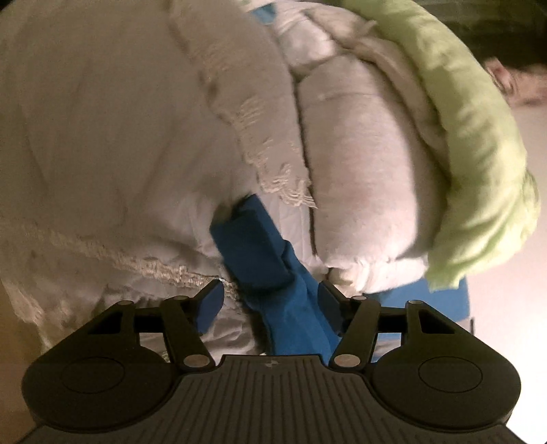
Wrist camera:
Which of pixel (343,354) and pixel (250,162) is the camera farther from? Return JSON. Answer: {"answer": "pixel (250,162)"}
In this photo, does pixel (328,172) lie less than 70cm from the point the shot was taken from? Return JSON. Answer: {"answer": true}
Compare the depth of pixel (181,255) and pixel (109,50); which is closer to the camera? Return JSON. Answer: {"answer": "pixel (109,50)"}
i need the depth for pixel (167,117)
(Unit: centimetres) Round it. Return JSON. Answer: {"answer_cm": 12}
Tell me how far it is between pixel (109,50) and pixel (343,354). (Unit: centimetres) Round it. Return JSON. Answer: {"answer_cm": 15}
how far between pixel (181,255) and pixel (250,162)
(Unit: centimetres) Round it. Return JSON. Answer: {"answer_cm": 9}
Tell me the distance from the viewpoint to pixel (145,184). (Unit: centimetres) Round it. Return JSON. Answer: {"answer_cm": 12}
